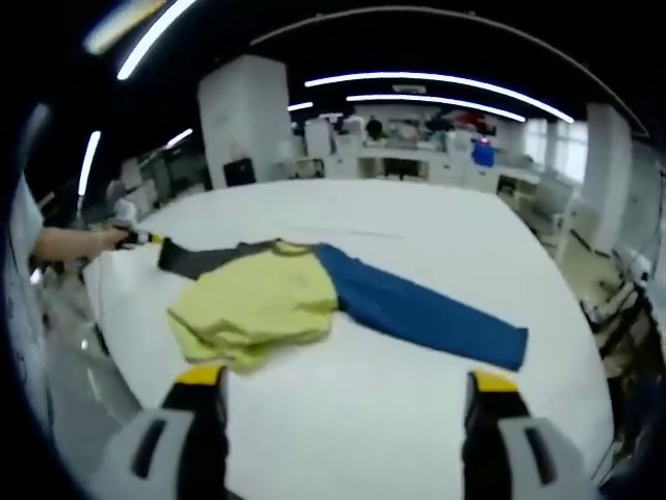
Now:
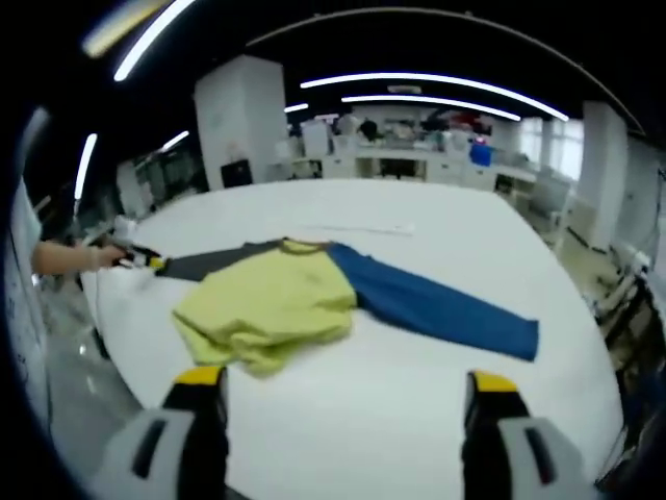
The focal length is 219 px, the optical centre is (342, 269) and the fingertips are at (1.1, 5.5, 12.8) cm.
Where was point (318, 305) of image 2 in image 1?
[301, 307]
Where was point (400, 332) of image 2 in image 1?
[377, 336]
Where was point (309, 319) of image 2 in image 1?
[290, 320]
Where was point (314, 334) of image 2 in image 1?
[294, 336]
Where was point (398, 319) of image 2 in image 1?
[378, 323]
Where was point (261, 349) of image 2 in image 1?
[243, 348]
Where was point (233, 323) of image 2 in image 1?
[219, 322]
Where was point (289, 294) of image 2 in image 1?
[276, 295]
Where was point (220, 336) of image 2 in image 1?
[207, 335]
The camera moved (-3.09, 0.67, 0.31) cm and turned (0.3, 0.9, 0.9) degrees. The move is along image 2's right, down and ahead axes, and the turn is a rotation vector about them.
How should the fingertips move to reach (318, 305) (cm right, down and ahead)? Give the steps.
In image 1: (301, 307)
Lens distortion: too large to triangulate
Depth: about 32.2 cm
Right of the camera = (x - centre x) * depth / focal length = (318 - 342) * 32.2 / 219 = -3.5 cm
Down from the camera = (y - centre y) * depth / focal length = (305 - 269) * 32.2 / 219 = 5.3 cm
From the fingertips = (right, down, depth) - fingertips = (-3.5, 5.3, 32.2) - (1.1, 5.5, 12.8) = (-4.6, -0.2, 19.4) cm
If I closed now, would that point be between the fingertips? no
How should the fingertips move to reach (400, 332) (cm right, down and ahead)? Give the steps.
In image 1: (377, 336)
Lens distortion: too large to triangulate
Depth: about 28.8 cm
Right of the camera: about 8.0 cm
Down from the camera: about 8.7 cm
From the fingertips = (right, down, depth) - fingertips = (8.0, 8.7, 28.8) - (1.1, 5.5, 12.8) = (6.9, 3.2, 16.0) cm
If I closed now, would that point be between the fingertips? no
